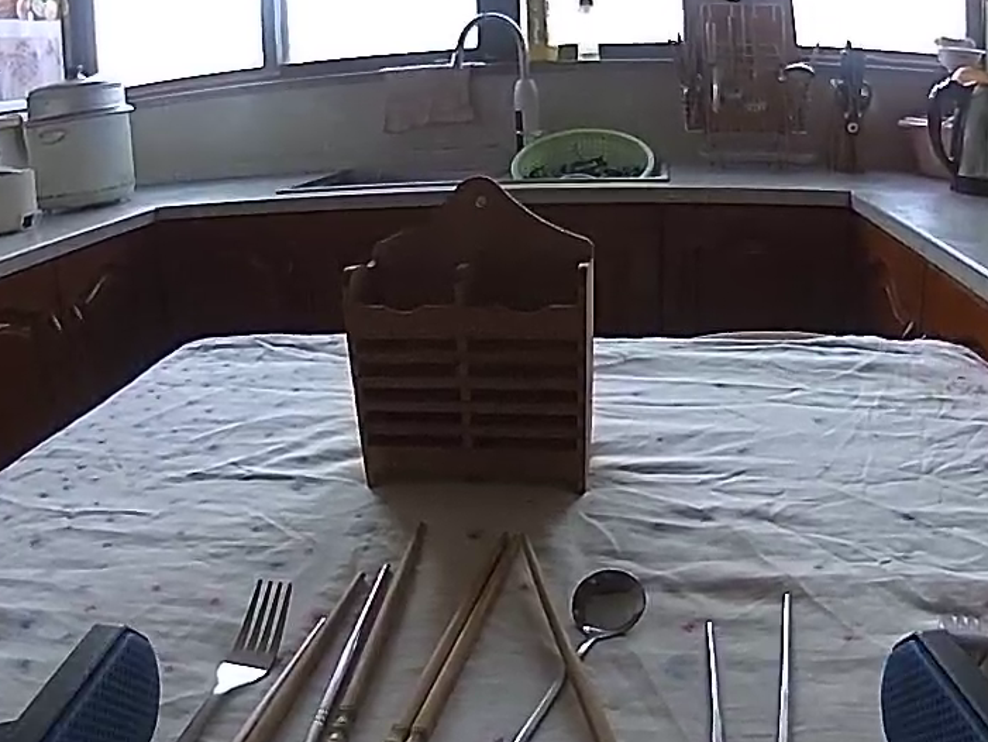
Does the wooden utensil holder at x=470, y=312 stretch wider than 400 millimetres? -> Nope
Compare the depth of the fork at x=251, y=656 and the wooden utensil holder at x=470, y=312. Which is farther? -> wooden utensil holder
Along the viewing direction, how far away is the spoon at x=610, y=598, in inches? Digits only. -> 15.8
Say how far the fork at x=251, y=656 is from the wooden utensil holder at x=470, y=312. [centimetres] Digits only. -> 23.4
